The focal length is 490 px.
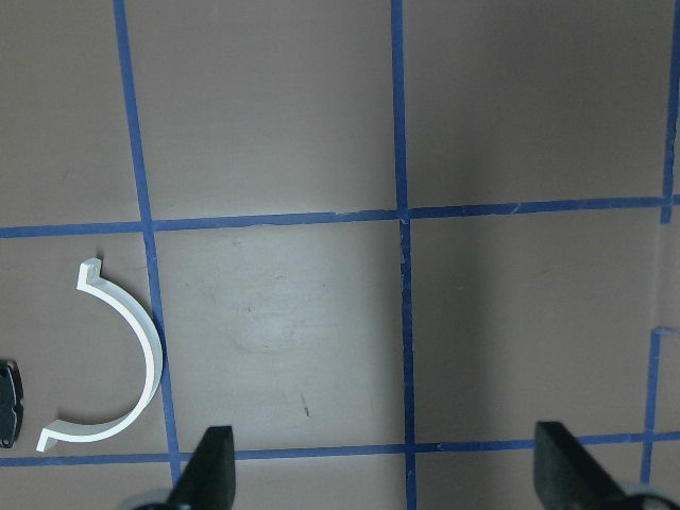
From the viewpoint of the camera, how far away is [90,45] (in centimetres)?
43.2

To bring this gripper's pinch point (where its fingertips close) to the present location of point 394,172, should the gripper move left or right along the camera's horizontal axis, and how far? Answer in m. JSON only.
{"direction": "right", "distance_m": 0.035}

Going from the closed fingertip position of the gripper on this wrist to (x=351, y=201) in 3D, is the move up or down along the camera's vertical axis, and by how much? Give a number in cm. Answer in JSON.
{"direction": "up", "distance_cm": 10.9}

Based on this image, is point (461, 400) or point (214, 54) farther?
point (461, 400)

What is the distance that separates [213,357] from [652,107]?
0.468 metres

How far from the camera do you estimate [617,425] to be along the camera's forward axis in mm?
494

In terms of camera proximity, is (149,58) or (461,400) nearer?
(149,58)

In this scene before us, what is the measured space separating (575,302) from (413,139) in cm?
21.9

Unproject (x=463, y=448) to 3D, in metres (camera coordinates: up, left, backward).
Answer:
(-0.195, -0.123, -0.500)

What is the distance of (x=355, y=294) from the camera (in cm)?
47.1

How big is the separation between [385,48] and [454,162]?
0.383 ft

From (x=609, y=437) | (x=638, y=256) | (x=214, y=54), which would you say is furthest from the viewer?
(x=609, y=437)

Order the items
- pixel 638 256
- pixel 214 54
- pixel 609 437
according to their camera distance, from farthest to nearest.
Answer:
1. pixel 609 437
2. pixel 638 256
3. pixel 214 54

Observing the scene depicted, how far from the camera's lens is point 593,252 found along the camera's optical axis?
1.514ft

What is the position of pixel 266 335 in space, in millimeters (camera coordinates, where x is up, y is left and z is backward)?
(-76, 75, -480)

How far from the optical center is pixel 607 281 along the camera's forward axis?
467mm

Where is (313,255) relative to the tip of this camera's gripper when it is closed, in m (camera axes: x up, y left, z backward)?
(0.059, 0.040, -0.304)

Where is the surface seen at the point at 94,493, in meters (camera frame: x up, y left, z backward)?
(-0.248, 0.261, -0.515)

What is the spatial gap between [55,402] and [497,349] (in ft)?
1.458

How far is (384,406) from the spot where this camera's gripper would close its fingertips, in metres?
0.346

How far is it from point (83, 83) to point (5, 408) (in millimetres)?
326

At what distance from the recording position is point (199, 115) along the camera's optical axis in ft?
1.451

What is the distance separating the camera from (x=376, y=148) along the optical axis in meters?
0.446

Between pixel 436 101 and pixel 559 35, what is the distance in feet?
0.389

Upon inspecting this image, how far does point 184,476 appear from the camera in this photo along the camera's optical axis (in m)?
0.117

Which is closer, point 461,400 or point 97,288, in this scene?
point 97,288

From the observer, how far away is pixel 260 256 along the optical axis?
0.466 meters
